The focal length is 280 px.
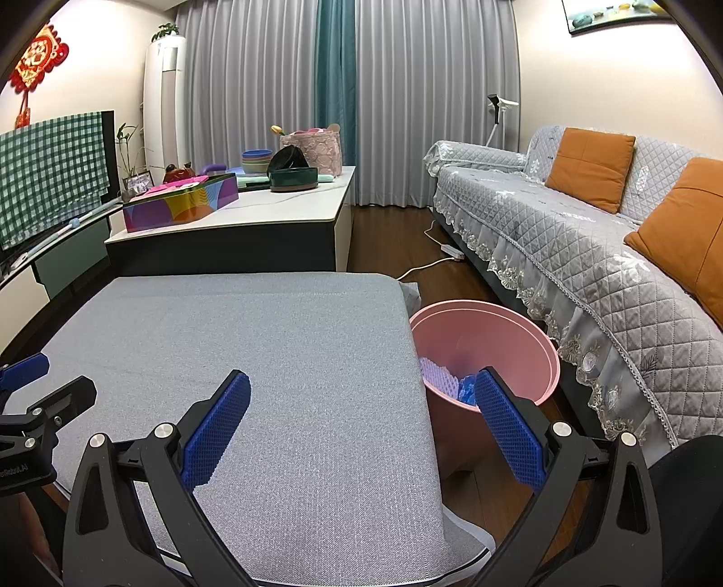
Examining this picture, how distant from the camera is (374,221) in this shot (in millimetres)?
1894

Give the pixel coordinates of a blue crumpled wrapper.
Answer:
[468,389]

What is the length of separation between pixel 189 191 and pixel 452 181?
1.257 metres

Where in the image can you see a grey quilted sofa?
(588, 235)

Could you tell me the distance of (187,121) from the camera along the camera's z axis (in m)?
1.672

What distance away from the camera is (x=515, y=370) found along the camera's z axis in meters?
0.436

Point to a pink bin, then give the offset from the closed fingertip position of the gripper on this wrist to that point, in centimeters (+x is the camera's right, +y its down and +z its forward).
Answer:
(520, 343), offset (27.8, 4.7, 29.6)

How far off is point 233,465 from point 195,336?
0.210m

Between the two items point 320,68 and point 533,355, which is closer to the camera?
point 533,355

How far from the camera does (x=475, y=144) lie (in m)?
1.945

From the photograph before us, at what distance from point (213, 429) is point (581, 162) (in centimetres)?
152.3

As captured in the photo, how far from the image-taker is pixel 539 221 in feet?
1.990

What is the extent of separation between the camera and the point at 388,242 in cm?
152.0

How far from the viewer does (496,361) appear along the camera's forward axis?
0.474m

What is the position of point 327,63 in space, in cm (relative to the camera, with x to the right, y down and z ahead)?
(-26.3, -180.8, 157.6)

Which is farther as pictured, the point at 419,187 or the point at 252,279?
the point at 419,187

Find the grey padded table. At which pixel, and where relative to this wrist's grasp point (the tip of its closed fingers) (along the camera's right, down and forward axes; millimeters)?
(253, 343), offset (-137, 23, 199)

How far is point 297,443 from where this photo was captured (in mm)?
214

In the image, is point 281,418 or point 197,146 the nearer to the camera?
point 281,418

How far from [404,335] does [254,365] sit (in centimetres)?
18.6

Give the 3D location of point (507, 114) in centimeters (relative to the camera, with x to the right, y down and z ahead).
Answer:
(121.5, -152.0, 170.4)
